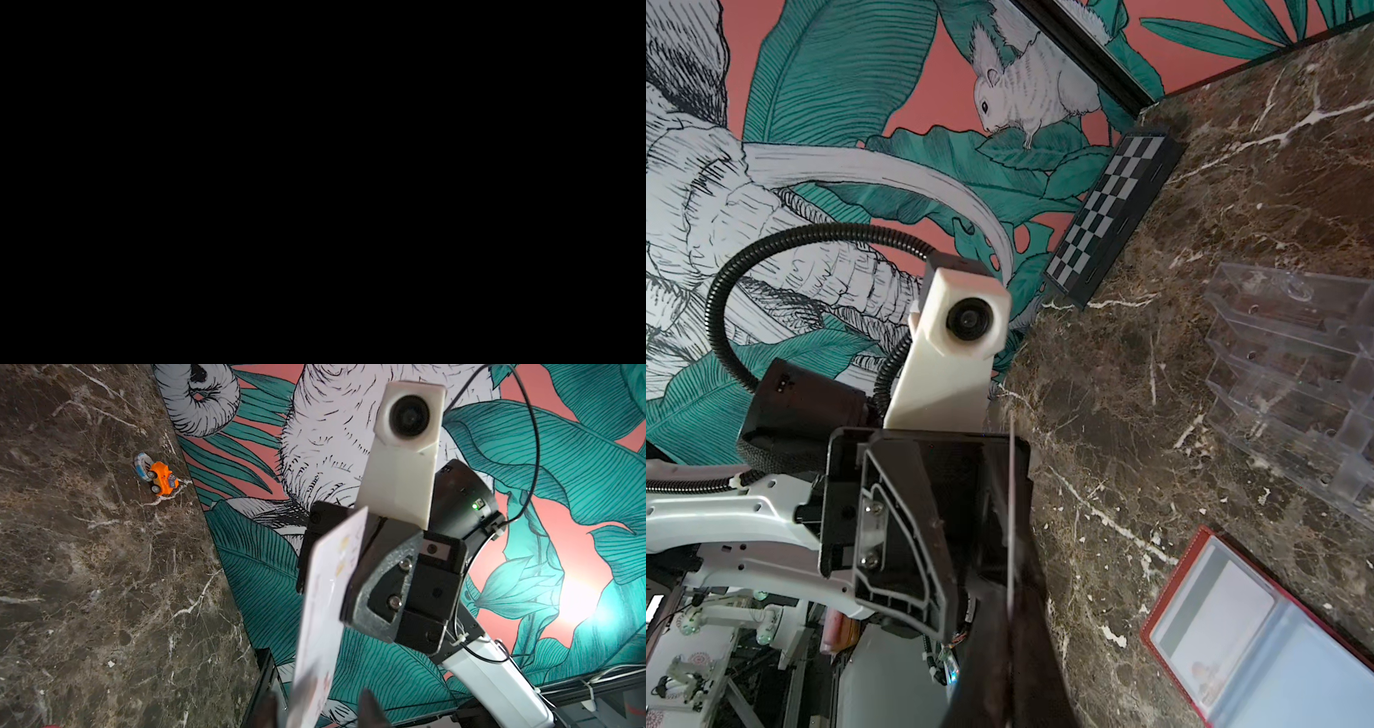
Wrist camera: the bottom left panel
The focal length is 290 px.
> Quick check: fingertips to the small orange toy truck near (164, 477), along the approach axis, how far? I need it in metres.
0.372 metres
> Could you work out how far sideways the hand has to go to line up with the small orange toy truck near (164, 477)? I need it in metres.
left by 0.231 metres
